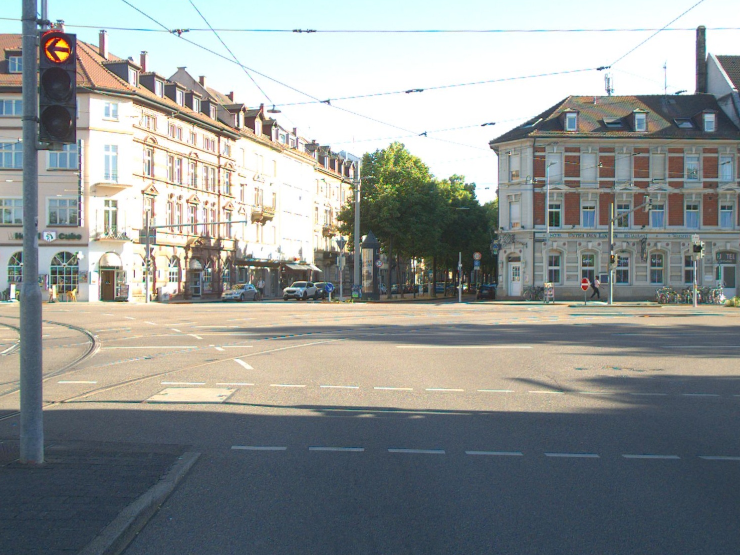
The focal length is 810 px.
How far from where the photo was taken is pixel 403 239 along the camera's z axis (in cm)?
7770

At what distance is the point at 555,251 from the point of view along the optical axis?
191 ft

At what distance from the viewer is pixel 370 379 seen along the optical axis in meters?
11.6

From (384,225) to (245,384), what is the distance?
59525mm

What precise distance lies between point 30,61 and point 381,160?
6292 cm

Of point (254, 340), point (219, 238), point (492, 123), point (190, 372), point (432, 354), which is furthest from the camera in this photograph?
point (219, 238)

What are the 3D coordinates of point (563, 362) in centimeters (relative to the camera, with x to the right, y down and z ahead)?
(344, 143, 1432)

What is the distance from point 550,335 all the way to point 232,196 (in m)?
58.7

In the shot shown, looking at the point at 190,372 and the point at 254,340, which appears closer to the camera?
the point at 190,372

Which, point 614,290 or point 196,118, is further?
point 196,118

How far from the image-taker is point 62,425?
24.7ft

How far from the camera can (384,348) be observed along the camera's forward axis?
1631cm

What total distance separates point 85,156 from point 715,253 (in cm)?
4568

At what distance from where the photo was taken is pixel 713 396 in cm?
1065

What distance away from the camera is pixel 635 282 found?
191ft

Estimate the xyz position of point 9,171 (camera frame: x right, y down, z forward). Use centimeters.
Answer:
(-2549, -709, 5669)

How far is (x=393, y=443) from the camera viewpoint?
731cm

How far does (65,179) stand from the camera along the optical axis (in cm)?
5699

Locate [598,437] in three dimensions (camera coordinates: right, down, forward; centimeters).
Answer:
(221, 148, 784)

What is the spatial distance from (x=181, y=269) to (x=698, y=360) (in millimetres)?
56224

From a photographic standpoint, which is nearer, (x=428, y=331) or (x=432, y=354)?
(x=432, y=354)

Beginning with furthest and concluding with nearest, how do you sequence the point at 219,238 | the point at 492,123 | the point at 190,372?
the point at 219,238, the point at 492,123, the point at 190,372

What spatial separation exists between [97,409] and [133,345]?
8365 millimetres
